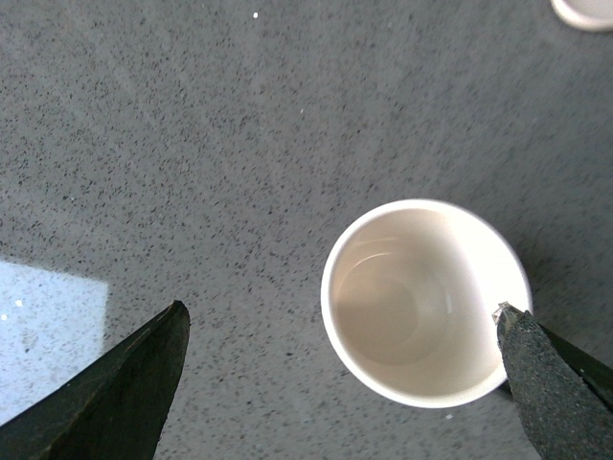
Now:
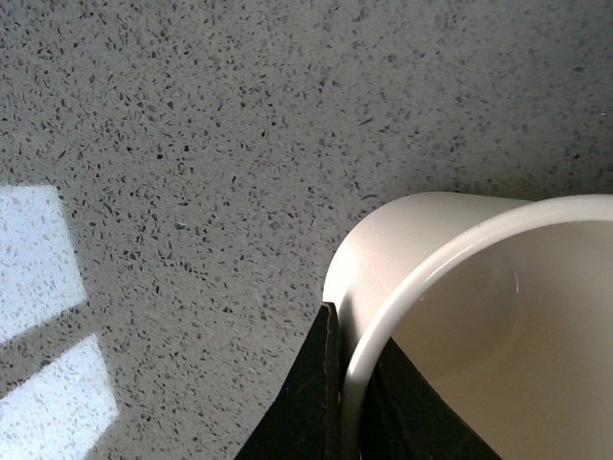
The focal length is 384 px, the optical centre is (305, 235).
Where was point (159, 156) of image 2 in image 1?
[271, 212]
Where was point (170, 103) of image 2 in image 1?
[283, 186]
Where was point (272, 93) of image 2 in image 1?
[340, 188]
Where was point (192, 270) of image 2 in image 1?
[275, 281]
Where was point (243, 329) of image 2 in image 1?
[299, 325]
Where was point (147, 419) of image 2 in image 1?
[222, 379]
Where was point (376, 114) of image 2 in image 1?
hidden
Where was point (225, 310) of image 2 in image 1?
[290, 310]
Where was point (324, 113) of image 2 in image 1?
[368, 203]
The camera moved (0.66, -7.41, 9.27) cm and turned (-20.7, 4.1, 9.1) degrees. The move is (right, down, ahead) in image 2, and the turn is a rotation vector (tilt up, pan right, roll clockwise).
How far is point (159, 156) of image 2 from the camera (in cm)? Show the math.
In image 1: (271, 212)
Lens distortion: small
Without the rotation = (271, 212) rotated by (20.7, -4.1, -9.1) degrees = (223, 72)
Parallax in y = 72 − 156 = -84 px
Pixels from centre = 72 − 235 = -163 px
Depth = (focal length × move down − pixels from centre × move ahead) ÷ parallax = (384 × (-7.41) − (-163) × 9.27) ÷ (-84) = (-2845.44 − (-1511.01)) ÷ (-84) = -1334.43 ÷ (-84) = 15.9 cm
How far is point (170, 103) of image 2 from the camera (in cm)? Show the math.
In image 1: (283, 186)
Lens distortion: small
Without the rotation = (283, 186) rotated by (20.7, -4.1, -9.1) degrees = (230, 38)
Parallax in y = 38 − 103 = -65 px
Pixels from centre = 38 − 235 = -197 px
Depth = (focal length × move down − pixels from centre × move ahead) ÷ parallax = (384 × (-7.41) − (-197) × 9.27) ÷ (-65) = (-2845.44 − (-1826.19)) ÷ (-65) = -1019.25 ÷ (-65) = 15.7 cm
